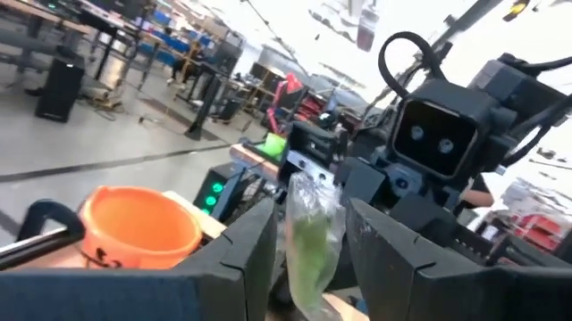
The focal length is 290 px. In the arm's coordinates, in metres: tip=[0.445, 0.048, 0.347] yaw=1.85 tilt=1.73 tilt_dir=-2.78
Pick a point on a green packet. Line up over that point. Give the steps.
Green packet: pixel (307, 236)
Going straight down, the gripper lands at: (306, 227)
Offset right in the picture ≈ 0.002 m
Offset up in the picture ≈ 0.001 m
Picture right, in the arm's axes = (cos(yaw), sin(yaw)) = (cos(1.85), sin(1.85)) = (-0.276, 0.961)
Picture up, in the arm's axes = (-sin(yaw), cos(yaw)) = (-0.961, -0.276)
Move = offset right × picture right + offset up × picture up = 0.002 × (-0.276, 0.961) + 0.001 × (-0.961, -0.276) = (-0.002, 0.002) m
New position = tip + move = (0.445, 0.048) + (-0.002, 0.002) = (0.443, 0.050) m
Distance to move = √((-0.002)² + 0.002²) = 0.003 m
Lined up before the move (within 0.02 m)? 0.003 < 0.02, so yes
